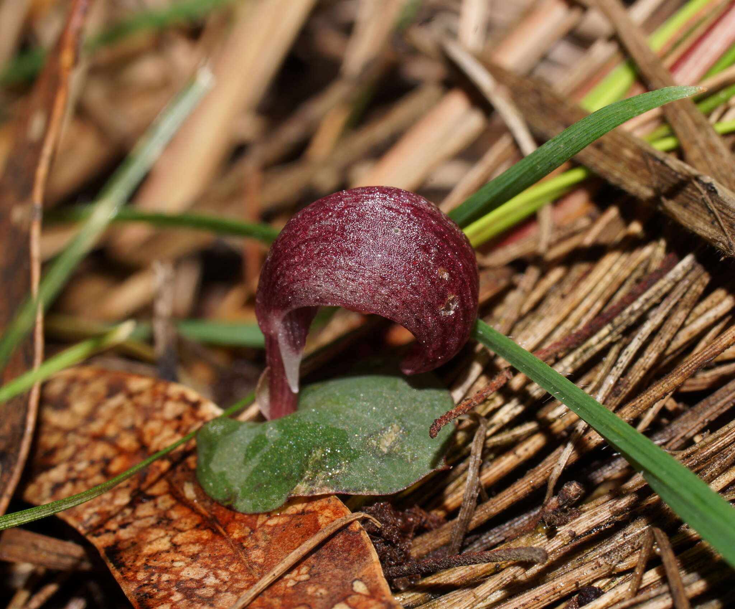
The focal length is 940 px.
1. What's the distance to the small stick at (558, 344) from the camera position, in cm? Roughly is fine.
7 cm from the camera.
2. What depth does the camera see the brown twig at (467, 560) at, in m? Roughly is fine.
Estimated at 0.06 m.
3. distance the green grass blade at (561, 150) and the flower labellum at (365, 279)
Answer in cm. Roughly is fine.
Looks like 2 cm.
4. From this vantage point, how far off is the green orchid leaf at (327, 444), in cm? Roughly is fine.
Around 7 cm.
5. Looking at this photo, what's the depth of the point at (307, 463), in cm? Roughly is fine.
7 cm or so.
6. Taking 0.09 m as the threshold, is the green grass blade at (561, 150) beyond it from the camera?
No
